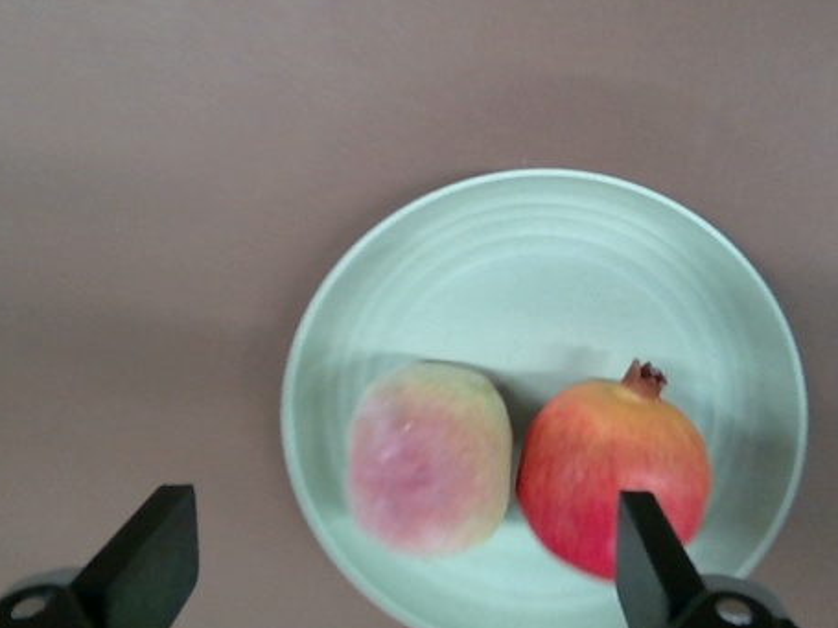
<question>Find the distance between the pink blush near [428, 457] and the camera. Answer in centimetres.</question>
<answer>27.6 centimetres</answer>
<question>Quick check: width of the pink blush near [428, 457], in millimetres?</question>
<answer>48 millimetres</answer>
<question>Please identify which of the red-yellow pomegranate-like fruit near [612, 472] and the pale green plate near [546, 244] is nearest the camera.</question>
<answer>The red-yellow pomegranate-like fruit</answer>
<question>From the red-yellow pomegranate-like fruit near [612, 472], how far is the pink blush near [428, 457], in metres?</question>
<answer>0.070 metres</answer>
